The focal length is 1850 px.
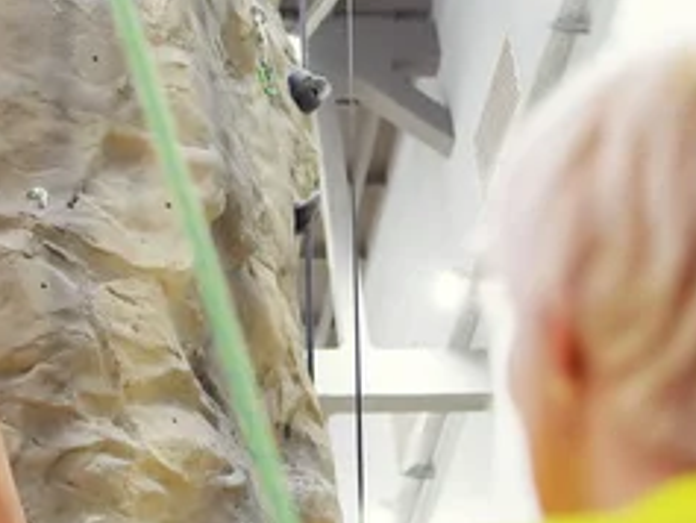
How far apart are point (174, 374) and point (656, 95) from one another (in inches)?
85.3

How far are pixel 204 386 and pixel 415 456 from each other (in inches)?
290

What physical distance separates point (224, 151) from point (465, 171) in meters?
6.28

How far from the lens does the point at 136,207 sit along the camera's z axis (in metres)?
3.00

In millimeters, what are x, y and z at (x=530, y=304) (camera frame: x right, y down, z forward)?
(78, 19, 815)

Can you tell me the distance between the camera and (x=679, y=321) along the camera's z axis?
767 mm

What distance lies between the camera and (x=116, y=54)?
3.08m

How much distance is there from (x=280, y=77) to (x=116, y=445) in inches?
43.5

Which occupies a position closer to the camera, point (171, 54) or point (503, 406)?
point (171, 54)

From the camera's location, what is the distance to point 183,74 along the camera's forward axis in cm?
312

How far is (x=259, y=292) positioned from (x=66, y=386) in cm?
53

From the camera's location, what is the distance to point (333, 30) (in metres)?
9.95

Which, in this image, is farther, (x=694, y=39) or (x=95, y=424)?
(x=95, y=424)

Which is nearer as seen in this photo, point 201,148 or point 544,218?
point 544,218

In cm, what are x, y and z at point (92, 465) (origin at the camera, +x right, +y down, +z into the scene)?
(-39, 31, 276)

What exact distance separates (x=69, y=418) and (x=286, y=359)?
63 cm

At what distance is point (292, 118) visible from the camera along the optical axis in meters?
3.70

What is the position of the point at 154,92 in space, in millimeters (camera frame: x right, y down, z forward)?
(-172, -150, 1634)

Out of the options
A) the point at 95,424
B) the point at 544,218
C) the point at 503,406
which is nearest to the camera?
the point at 544,218

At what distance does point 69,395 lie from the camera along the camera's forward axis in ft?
9.14

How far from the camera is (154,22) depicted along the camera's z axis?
124 inches

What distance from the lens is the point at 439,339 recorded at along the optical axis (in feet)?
32.0

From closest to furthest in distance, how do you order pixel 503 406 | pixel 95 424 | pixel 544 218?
pixel 544 218 → pixel 95 424 → pixel 503 406
